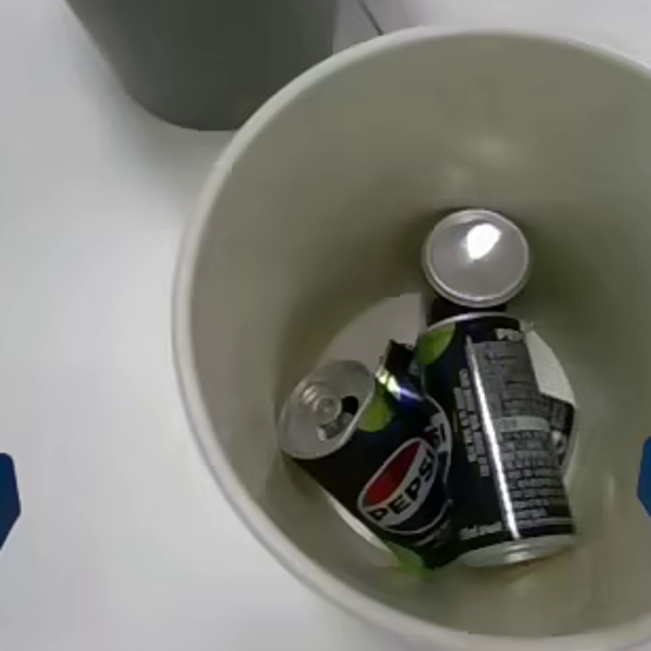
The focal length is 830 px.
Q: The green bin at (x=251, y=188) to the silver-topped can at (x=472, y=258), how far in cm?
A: Looks like 12.9 cm.
